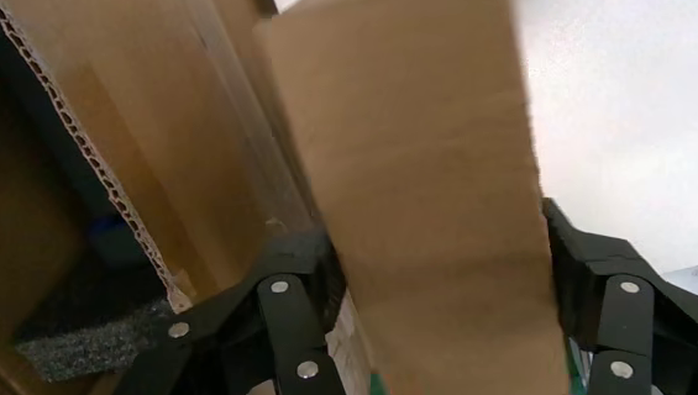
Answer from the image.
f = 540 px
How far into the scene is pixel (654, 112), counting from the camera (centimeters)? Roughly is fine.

35 cm.

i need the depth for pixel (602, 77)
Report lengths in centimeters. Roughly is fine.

Approximately 34 cm.

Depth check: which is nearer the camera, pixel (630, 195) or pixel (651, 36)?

Looks like pixel (651, 36).

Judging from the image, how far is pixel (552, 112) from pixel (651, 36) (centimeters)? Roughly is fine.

I get 8 cm.

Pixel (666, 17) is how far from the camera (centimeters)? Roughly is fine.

32 cm from the camera.

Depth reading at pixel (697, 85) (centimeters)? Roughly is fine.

I'd say 33 cm.

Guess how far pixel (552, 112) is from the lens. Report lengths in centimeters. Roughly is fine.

36 cm or so.

